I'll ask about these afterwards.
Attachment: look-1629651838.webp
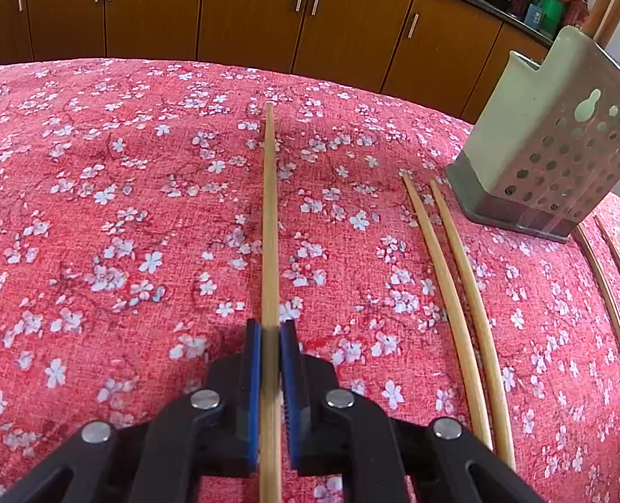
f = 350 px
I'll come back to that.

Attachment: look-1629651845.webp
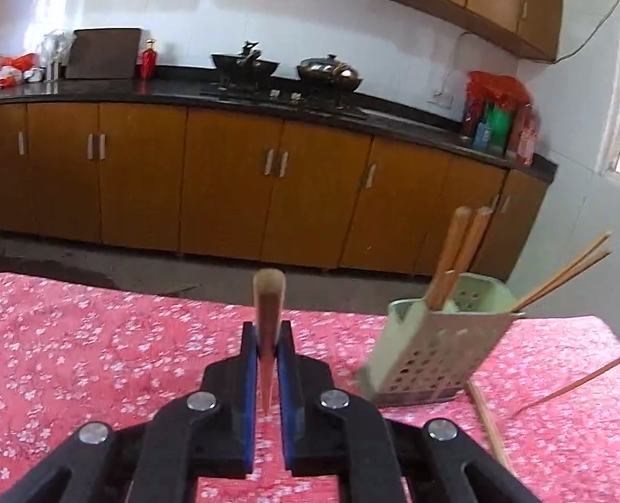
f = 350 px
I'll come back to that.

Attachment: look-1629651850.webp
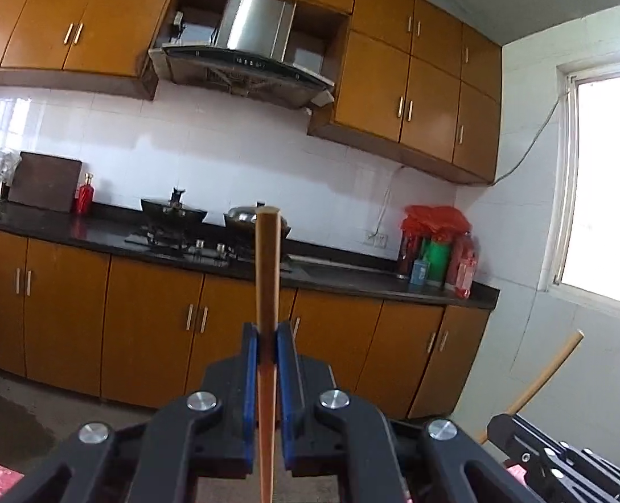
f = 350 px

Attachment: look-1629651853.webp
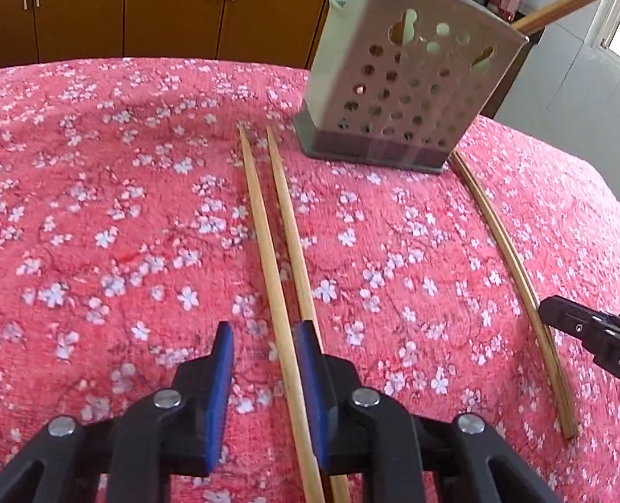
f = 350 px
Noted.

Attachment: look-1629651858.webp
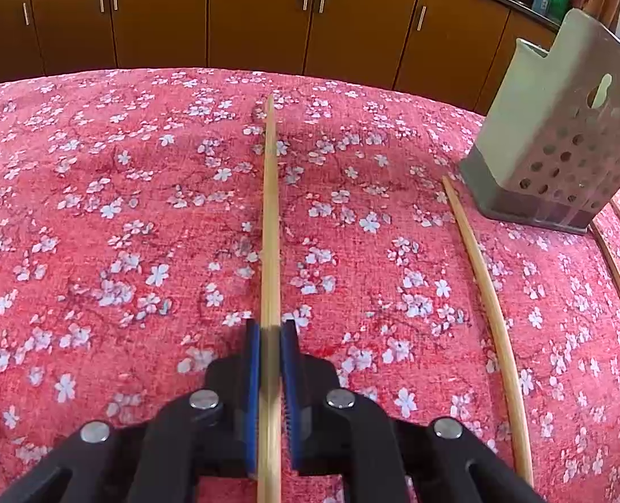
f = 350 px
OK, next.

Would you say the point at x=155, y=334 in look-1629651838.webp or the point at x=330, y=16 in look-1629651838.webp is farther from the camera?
the point at x=330, y=16 in look-1629651838.webp
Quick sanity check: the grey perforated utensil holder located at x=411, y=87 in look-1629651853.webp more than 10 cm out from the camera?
yes
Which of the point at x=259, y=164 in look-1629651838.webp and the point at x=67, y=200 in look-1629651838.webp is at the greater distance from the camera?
the point at x=259, y=164 in look-1629651838.webp
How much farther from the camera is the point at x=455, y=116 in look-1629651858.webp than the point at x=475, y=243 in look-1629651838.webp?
8.7 cm
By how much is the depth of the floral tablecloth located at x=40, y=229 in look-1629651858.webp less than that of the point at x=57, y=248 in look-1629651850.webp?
96.7 cm
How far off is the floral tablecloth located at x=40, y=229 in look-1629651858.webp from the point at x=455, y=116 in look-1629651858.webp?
approx. 32.8 cm
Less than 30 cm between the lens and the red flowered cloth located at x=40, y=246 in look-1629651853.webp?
yes
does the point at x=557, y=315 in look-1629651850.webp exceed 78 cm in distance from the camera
yes
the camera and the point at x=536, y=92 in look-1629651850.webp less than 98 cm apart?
no
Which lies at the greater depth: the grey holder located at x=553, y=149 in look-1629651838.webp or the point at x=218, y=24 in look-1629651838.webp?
the point at x=218, y=24 in look-1629651838.webp
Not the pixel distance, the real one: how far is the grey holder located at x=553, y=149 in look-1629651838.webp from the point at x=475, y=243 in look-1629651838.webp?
approx. 7.9 cm
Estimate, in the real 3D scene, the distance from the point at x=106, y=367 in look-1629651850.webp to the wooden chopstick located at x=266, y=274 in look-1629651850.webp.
approx. 148.3 cm
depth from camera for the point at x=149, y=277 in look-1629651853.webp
approx. 14.9 cm
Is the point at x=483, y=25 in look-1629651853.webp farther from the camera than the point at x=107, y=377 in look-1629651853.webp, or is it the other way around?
the point at x=483, y=25 in look-1629651853.webp
